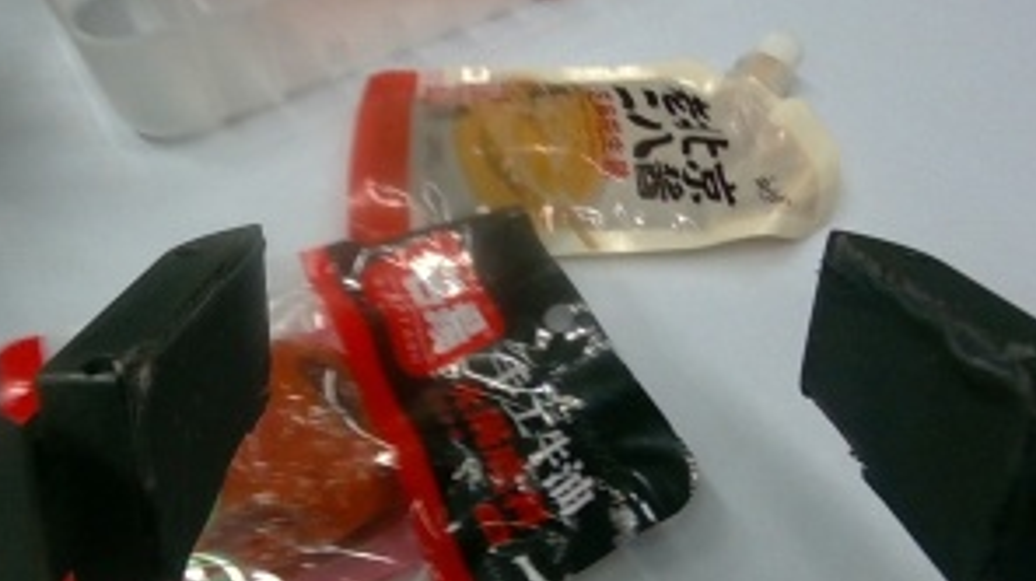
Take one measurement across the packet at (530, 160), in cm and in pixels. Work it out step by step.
True span ≈ 16.2 cm
Endpoints: (353, 177), (827, 133)
Apparent span = √((827 − 353)² + (177 − 133)²) = 476 px
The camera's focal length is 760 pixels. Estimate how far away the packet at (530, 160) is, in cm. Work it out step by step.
Distance = focal length × true span / apparent span = 760 × 16.2 / 476 = 25.9 cm
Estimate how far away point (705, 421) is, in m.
0.20
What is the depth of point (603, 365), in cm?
19.5
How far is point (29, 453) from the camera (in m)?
0.06
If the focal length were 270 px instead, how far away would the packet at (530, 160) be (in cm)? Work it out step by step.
Distance = focal length × true span / apparent span = 270 × 16.2 / 476 = 9.2 cm
